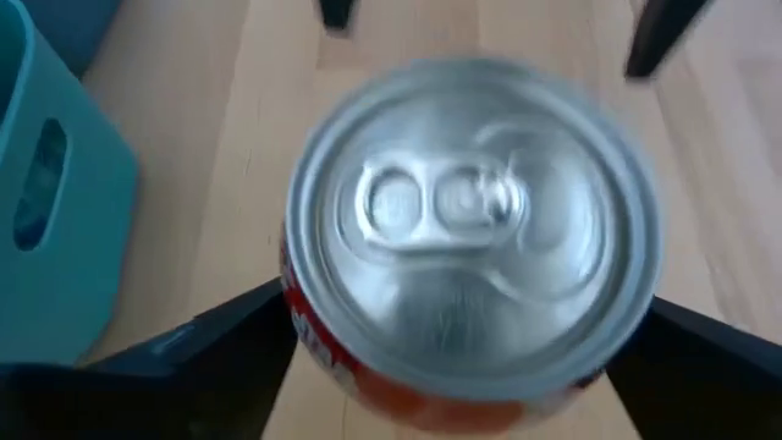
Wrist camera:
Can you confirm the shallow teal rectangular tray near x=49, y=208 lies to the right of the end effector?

no

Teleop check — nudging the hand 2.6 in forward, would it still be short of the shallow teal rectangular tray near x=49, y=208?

no

